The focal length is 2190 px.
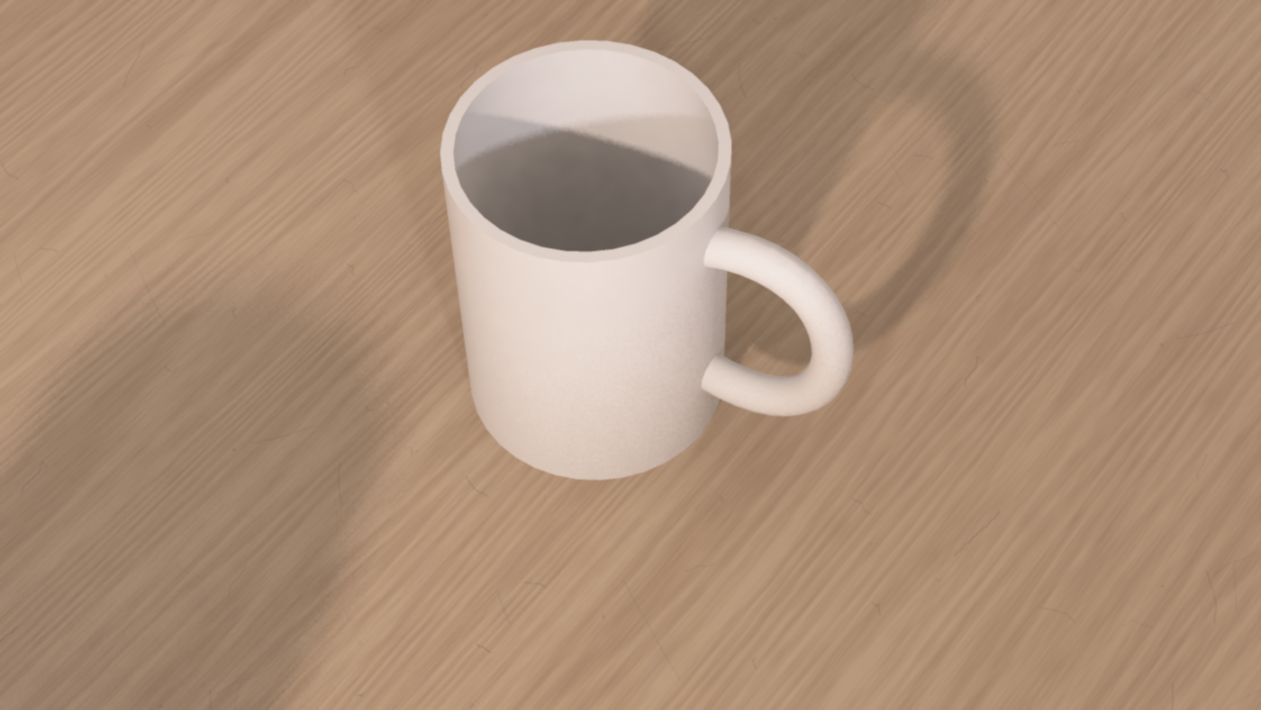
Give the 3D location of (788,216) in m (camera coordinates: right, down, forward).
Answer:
(0.044, -0.038, 0.610)

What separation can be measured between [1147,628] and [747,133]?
0.185m

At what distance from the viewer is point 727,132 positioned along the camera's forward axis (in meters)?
0.508

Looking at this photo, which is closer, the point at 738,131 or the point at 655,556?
the point at 655,556

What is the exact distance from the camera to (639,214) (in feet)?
1.873

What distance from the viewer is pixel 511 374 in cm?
53.3

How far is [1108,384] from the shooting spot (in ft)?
1.888

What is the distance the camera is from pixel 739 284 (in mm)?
596

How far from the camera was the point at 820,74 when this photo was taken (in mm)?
640

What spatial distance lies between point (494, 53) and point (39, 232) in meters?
0.141

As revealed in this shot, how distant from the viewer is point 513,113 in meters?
0.533

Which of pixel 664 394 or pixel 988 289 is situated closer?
pixel 664 394

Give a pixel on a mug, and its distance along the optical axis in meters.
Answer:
[626,315], 0.505 meters

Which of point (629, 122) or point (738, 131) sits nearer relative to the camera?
point (629, 122)

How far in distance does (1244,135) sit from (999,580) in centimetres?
16.7

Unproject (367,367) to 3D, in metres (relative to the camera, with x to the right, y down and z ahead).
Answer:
(-0.070, 0.003, 0.582)

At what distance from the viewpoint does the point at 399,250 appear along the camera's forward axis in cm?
60.5

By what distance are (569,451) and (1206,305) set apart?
0.179 m
